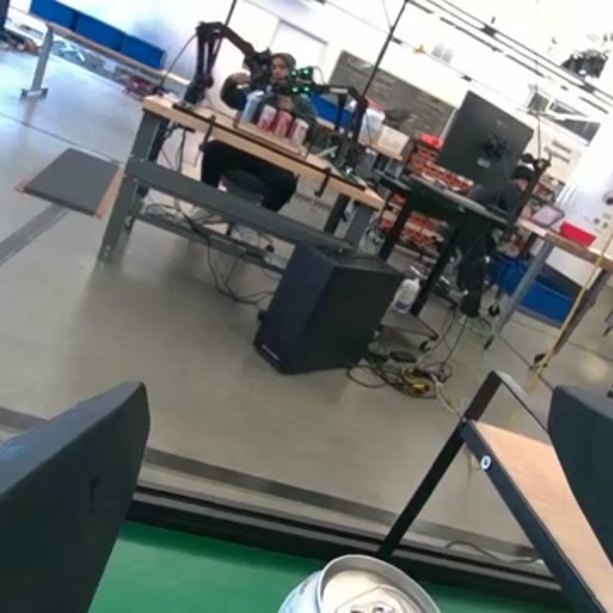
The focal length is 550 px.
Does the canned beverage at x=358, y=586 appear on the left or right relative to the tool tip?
Right.
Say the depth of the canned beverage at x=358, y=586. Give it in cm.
19.5 centimetres.
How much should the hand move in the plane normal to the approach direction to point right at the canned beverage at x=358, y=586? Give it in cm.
1.0 centimetres to the right and 10.3 centimetres down.
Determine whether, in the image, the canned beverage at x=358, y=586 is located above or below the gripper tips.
Below.
